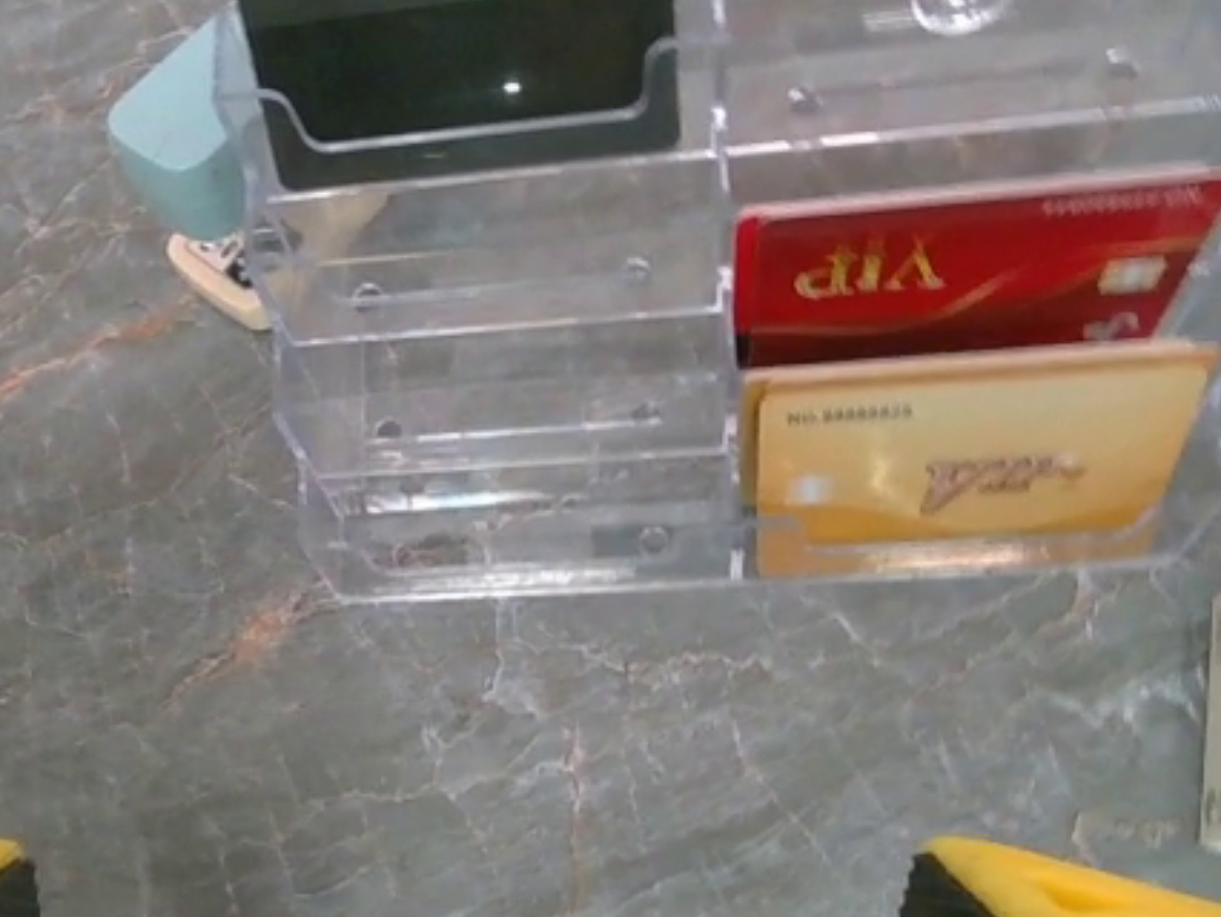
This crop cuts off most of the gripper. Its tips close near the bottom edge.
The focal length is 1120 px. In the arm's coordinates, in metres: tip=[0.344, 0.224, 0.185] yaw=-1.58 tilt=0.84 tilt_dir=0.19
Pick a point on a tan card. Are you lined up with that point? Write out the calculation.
Tan card: pixel (970, 445)
Where the gripper would land if lowered straight down: (625, 895)
Gap right in the image ≈ 0.079 m
Gap up in the image ≈ 0.088 m
Image right, in the arm's axes = (cos(yaw), sin(yaw)) = (cos(-1.58), sin(-1.58)) = (-0.009, -1.000)
Image up, in the arm's axes = (-sin(yaw), cos(yaw)) = (1.000, -0.009)
Move = gap right × image right + gap up × image up = 0.079 × (-0.009, -1.000) + 0.088 × (1.000, -0.009) = (0.087, -0.080) m
Goal = tip + move = (0.344, 0.224) + (0.087, -0.080) = (0.431, 0.144) m
Length of the move = √(0.087² + (-0.080)²) = 0.118 m
Lined up (within 0.02 m)? 0.118 ≥ 0.02, so no
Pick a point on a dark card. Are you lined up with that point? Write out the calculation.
Dark card: pixel (454, 24)
Where the gripper would land if lowered straight down: (625, 895)
Gap right in the image ≈ -0.017 m
Gap up in the image ≈ 0.158 m
Image right, in the arm's axes = (cos(yaw), sin(yaw)) = (cos(-1.58), sin(-1.58)) = (-0.009, -1.000)
Image up, in the arm's axes = (-sin(yaw), cos(yaw)) = (1.000, -0.009)
Move = gap right × image right + gap up × image up = -0.017 × (-0.009, -1.000) + 0.158 × (1.000, -0.009) = (0.158, 0.016) m
Goal = tip + move = (0.344, 0.224) + (0.158, 0.016) = (0.502, 0.240) m
Length of the move = √(0.158² + 0.016²) = 0.159 m
Lined up (within 0.02 m)? 0.159 ≥ 0.02, so no
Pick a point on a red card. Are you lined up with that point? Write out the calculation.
Red card: pixel (970, 265)
Where the gripper would land if lowered straight down: (625, 895)
Gap right in the image ≈ 0.079 m
Gap up in the image ≈ 0.118 m
Image right, in the arm's axes = (cos(yaw), sin(yaw)) = (cos(-1.58), sin(-1.58)) = (-0.009, -1.000)
Image up, in the arm's axes = (-sin(yaw), cos(yaw)) = (1.000, -0.009)
Move = gap right × image right + gap up × image up = 0.079 × (-0.009, -1.000) + 0.118 × (1.000, -0.009) = (0.117, -0.080) m
Goal = tip + move = (0.344, 0.224) + (0.117, -0.080) = (0.461, 0.144) m
Length of the move = √(0.117² + (-0.080)²) = 0.142 m
Lined up (within 0.02 m)? 0.142 ≥ 0.02, so no
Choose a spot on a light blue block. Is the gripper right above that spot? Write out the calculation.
Light blue block: pixel (173, 130)
Where the gripper would land if lowered straight down: (625, 895)
Gap right in the image ≈ -0.093 m
Gap up in the image ≈ 0.168 m
Image right, in the arm's axes = (cos(yaw), sin(yaw)) = (cos(-1.58), sin(-1.58)) = (-0.009, -1.000)
Image up, in the arm's axes = (-sin(yaw), cos(yaw)) = (1.000, -0.009)
Move = gap right × image right + gap up × image up = -0.093 × (-0.009, -1.000) + 0.168 × (1.000, -0.009) = (0.169, 0.091) m
Goal = tip + move = (0.344, 0.224) + (0.169, 0.091) = (0.513, 0.315) m
Length of the move = √(0.169² + 0.091²) = 0.192 m
Lined up (within 0.02 m)? 0.192 ≥ 0.02, so no
